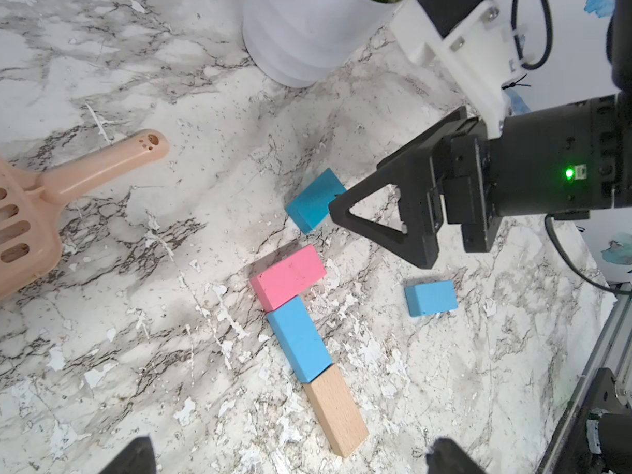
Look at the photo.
### pointing at the white plant pot @ column 299, row 28: required horizontal and vertical move
In centimeters, please. Count left and down as positive.
(-0.8, -11.3)

### gripper pushed 20 cm where it points... still short of the white plant pot @ column 299, row 28? Return a boolean.
true

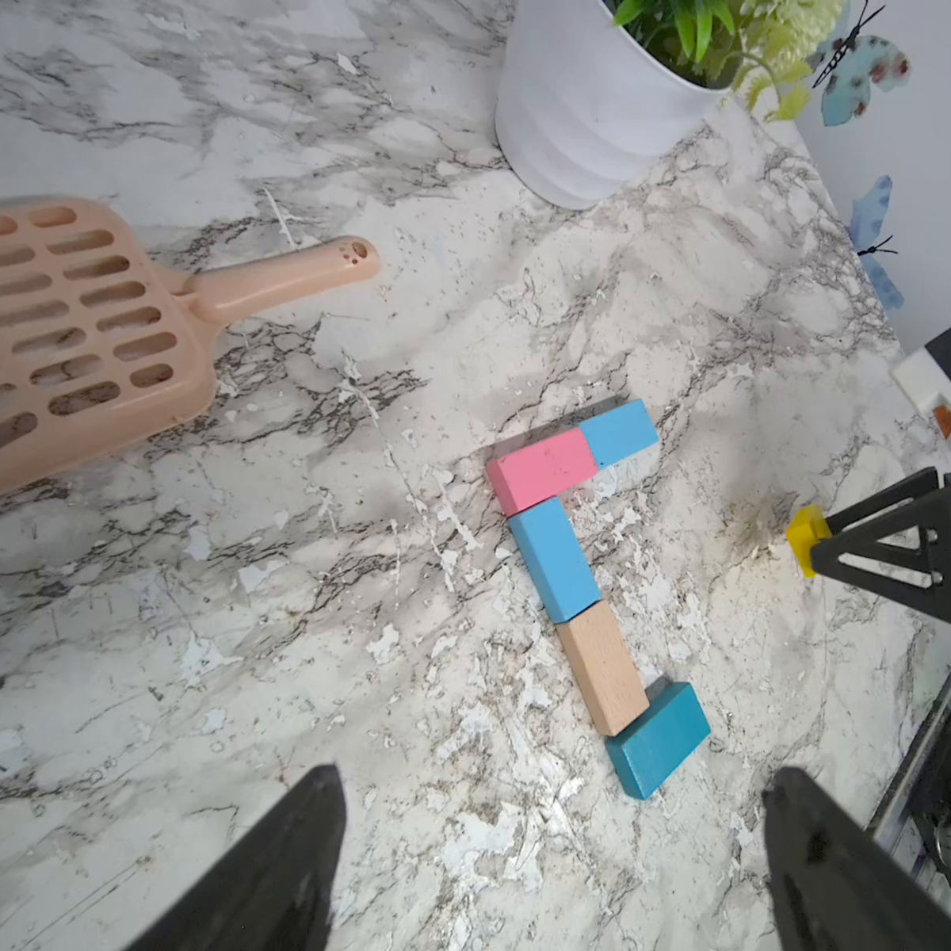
### pointing at the white plant pot @ column 573, row 122: required horizontal and vertical move
In centimeters, please. Count left and down as positive.
(-1.3, -12.4)

### gripper pushed 27 cm where it points... still short of the tan scoop @ column 14, row 347? Return a boolean.
false

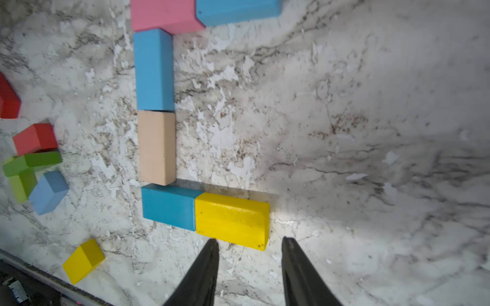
### pointing at the pink wooden block @ column 164, row 14: required horizontal and vertical move
In centimeters, please. Use signs: + is left and down.
(6.2, -11.6)

### gripper pushed 20 cm where it points... still short of the pink wooden block @ column 164, row 14? Return a boolean.
false

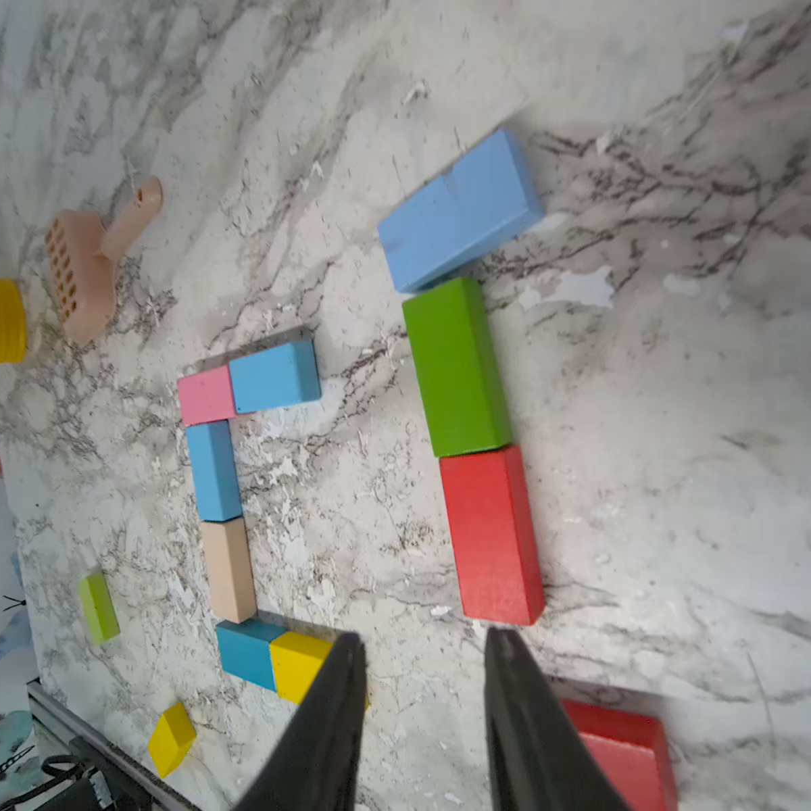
### pointing at the tan scoop @ column 82, row 266: required horizontal and vertical move
In centimeters, please. Count left and down as positive.
(26.1, -1.9)

### gripper pushed 12 cm where it points... still short of the tan scoop @ column 82, row 266? Return a boolean.
true

